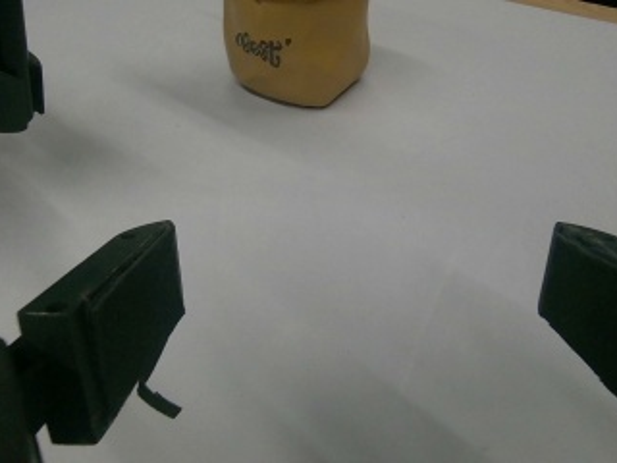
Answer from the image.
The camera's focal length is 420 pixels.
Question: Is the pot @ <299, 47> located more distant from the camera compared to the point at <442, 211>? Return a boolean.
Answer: True

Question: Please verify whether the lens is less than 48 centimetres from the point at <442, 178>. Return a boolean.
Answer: True

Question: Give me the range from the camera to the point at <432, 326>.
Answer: Approximately 14.3 centimetres.

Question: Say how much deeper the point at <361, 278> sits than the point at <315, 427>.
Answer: Approximately 3.5 centimetres.

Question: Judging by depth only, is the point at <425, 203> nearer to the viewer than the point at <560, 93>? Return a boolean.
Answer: True

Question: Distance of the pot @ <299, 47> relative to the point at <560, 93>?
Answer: Approximately 15.4 centimetres.

